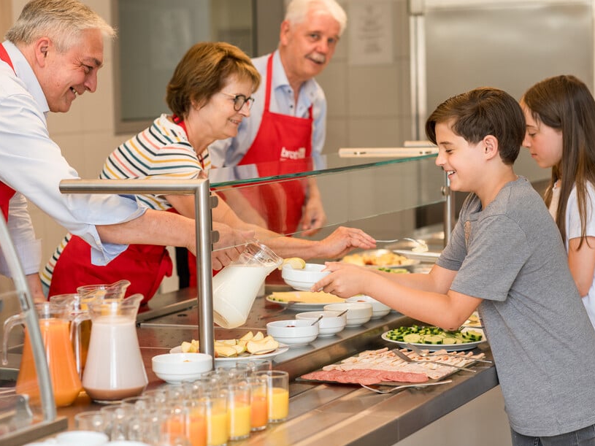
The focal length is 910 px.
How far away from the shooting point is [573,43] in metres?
4.85

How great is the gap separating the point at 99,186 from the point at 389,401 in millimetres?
745

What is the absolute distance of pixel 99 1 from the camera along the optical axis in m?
4.27

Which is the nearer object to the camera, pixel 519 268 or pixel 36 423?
pixel 36 423

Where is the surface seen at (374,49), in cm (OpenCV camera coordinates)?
(45, -101, 530)

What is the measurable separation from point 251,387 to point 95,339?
298 millimetres

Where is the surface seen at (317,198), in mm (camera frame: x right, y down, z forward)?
(51, -62, 2285)

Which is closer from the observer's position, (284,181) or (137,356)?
(137,356)

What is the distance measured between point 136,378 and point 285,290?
1.17 metres

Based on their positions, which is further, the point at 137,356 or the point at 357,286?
the point at 357,286

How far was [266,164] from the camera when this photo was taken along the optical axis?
8.37ft

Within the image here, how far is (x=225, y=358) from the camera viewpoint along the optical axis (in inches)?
76.2

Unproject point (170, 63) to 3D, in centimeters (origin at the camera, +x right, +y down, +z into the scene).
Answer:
(-71, -89, 510)

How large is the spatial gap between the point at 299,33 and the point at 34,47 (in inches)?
73.5

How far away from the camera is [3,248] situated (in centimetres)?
147

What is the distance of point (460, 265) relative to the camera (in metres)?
2.32

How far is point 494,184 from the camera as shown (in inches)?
81.4

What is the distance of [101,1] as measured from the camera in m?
4.29

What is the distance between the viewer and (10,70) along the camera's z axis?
2031mm

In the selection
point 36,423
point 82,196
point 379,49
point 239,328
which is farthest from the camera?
point 379,49

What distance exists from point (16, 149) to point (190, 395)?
678 mm

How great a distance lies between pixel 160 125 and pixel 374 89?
2961 millimetres

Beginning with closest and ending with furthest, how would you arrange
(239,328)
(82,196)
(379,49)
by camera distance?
(82,196)
(239,328)
(379,49)
